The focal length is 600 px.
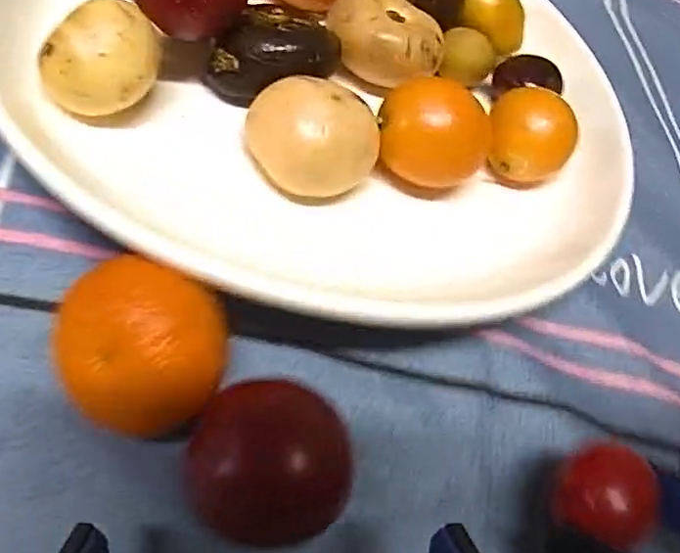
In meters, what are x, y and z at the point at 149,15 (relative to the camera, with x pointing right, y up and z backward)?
(-0.057, 0.086, -0.173)

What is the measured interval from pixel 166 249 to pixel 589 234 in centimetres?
14.1

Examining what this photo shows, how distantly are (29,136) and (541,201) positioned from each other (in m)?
0.178

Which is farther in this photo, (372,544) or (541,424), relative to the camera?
(541,424)

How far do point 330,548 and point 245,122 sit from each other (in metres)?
0.130

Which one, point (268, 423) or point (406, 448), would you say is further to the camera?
point (406, 448)

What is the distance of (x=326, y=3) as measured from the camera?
0.232 m

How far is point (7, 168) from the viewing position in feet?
0.549

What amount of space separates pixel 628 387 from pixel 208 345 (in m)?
0.157

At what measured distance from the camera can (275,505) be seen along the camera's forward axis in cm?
12.2

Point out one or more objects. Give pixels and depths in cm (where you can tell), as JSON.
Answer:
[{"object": "small red tomato", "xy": [605, 493], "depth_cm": 13.1}, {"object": "white plate", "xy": [167, 214]}, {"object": "dark red fruit", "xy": [266, 461], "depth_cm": 12.2}]

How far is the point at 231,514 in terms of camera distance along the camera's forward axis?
12.2 cm

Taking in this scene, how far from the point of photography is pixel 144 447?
0.147 meters

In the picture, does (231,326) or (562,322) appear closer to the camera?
(231,326)

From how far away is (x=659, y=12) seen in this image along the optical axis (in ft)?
1.191

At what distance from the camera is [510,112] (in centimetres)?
21.2

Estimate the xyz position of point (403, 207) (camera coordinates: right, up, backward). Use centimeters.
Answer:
(2.2, 2.4, -20.5)

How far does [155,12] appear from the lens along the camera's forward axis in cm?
17.2
